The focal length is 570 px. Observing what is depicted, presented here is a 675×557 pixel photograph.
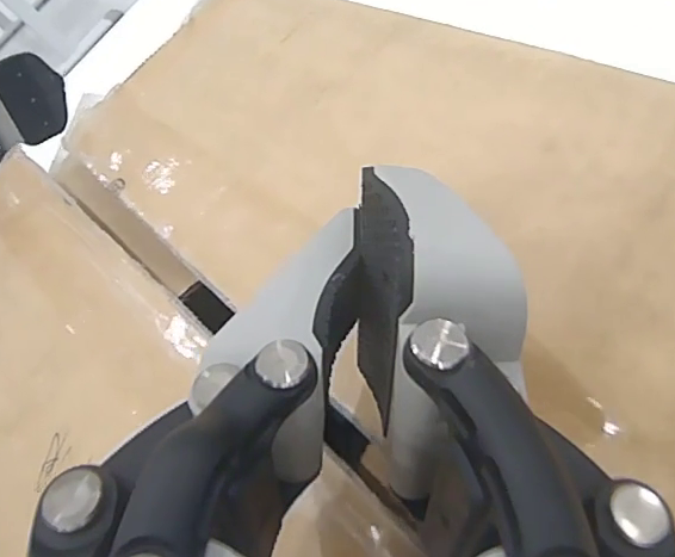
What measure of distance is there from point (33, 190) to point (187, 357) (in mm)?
122

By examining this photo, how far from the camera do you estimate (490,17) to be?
0.396 m

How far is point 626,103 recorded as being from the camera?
0.439 ft

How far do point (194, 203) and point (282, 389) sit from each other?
12.4 centimetres

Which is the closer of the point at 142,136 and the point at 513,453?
the point at 513,453

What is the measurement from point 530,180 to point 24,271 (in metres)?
0.183

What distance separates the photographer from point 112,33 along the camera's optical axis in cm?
67.1

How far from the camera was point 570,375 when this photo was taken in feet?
0.380

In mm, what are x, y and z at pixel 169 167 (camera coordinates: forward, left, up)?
(210, 62, 40)

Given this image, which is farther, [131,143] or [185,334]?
[131,143]

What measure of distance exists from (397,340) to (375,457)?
4.7cm

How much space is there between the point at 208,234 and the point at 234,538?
119 millimetres

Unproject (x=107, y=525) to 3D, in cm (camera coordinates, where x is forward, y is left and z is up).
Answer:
(7.2, 2.7, -2.9)

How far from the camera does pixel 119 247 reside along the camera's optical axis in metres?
0.199

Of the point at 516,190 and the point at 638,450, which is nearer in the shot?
the point at 638,450

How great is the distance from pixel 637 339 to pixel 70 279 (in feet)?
0.583

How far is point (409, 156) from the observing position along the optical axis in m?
0.159

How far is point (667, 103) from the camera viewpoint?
0.129 m

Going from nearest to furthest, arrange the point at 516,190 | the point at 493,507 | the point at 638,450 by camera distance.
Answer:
1. the point at 493,507
2. the point at 638,450
3. the point at 516,190

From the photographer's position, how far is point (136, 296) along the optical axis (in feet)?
0.609

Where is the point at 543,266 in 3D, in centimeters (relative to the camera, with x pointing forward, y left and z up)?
(12.7, -4.6, 0.2)

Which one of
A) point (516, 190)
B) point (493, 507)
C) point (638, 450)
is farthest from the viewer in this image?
point (516, 190)

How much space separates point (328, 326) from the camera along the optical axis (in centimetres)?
9.8
